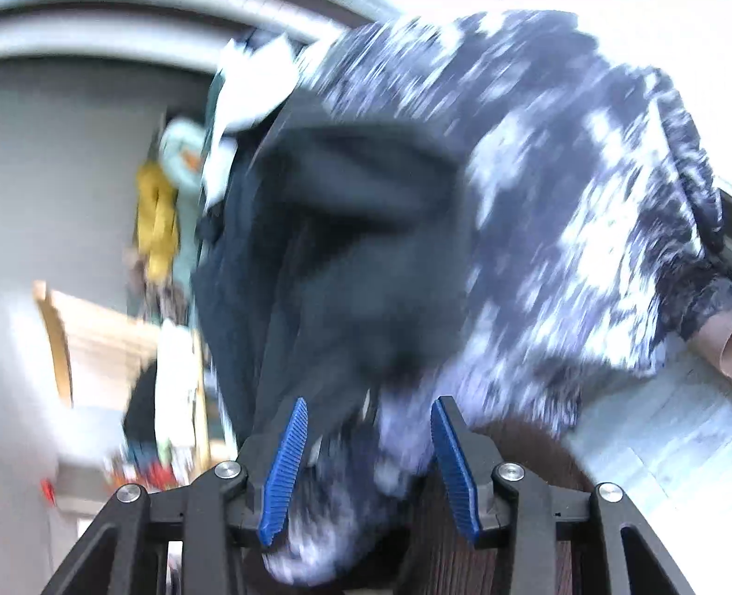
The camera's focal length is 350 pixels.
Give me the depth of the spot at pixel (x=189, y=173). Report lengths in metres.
The depth is 0.862 metres.
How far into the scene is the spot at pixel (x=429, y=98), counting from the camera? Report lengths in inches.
Close to 8.2 inches.
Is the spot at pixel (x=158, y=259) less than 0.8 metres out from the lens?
no
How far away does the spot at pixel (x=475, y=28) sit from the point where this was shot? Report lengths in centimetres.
Looks like 17.7 centimetres.
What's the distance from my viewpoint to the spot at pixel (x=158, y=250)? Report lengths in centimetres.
It's 111.5 centimetres away.
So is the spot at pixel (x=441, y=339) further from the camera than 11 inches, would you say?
no
